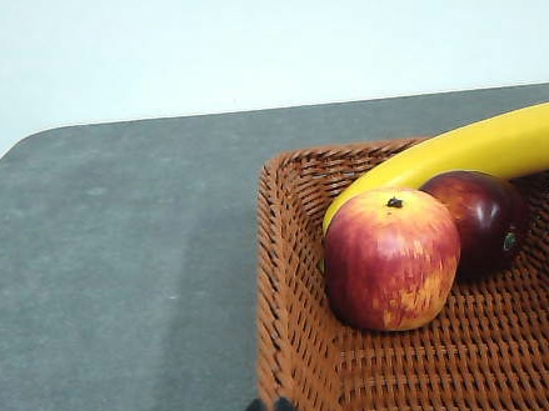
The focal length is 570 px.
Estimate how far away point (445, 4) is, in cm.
64.6
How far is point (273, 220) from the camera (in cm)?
32.0
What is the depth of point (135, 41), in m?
0.650
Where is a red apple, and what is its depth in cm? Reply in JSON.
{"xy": [390, 244], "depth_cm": 27.3}
